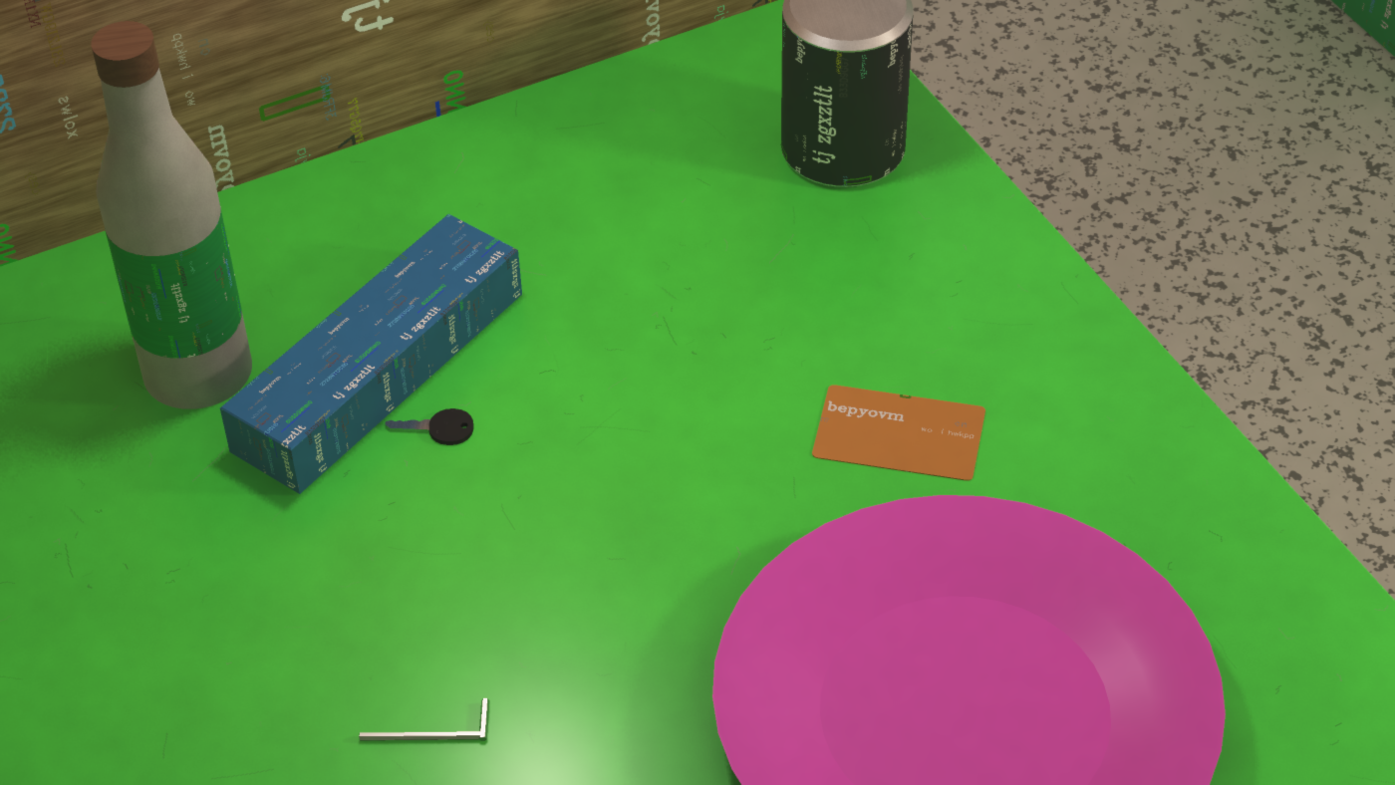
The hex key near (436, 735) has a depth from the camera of 1.2 m.
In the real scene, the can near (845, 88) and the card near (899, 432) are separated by 0.2 m, point to point.
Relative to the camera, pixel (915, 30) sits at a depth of 2.8 m.
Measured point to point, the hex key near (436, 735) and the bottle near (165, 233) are 0.3 m apart.
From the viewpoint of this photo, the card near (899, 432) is 1.4 m away.
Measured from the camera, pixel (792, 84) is 1.5 m away.
